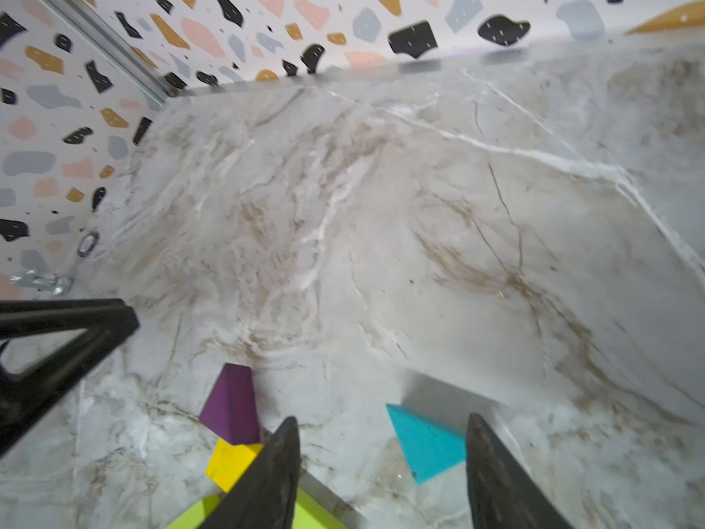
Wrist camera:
Input: Along the gripper frame's vertical axis, how far is the teal triangle from where the gripper points?
Output: In the wrist camera image, the vertical offset of the teal triangle from the gripper's pointing line is 6.6 centimeters down.
Input: Would the teal triangle remain out ahead of the end effector after it moves 8 centimeters forward?
Output: No.
Input: If the gripper moves 20 centimeters in the direction it points, is it still short of the purple block, or not?
Output: No.
Input: how much left or right till im lined up with the teal triangle
Output: I need to move sideways to line up with the teal triangle, and the move is 2.5 centimeters to the right.
Input: Which direction and how far sideways to align the fingertips with the purple block?
Output: In the left-right direction, the purple block is displaced from the claw by 11.3 centimeters to the left.
